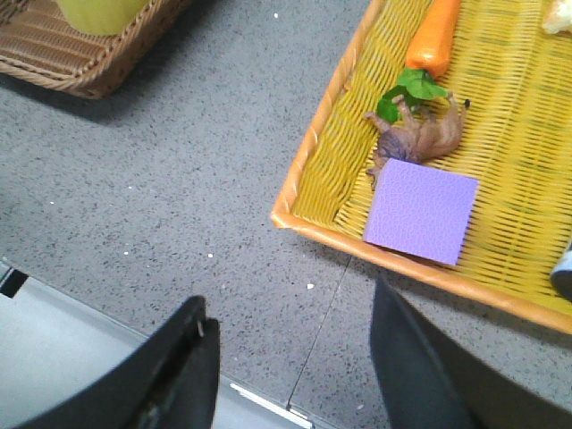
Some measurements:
What margin of depth does the surface at (268, 177) have over the purple block at (421, 212) in centimeters? 11.0 centimeters
What depth would a depth sensor at the camera report for the toy carrot at (433, 36) in centimeters? 41.4 centimeters
What's the camera depth reading for the yellow wicker basket at (314, 201) in centimeters? 34.1 centimeters
Give me the range from the camera to the yellow tape at (98, 13). In centimeters, please. 46.7 centimeters
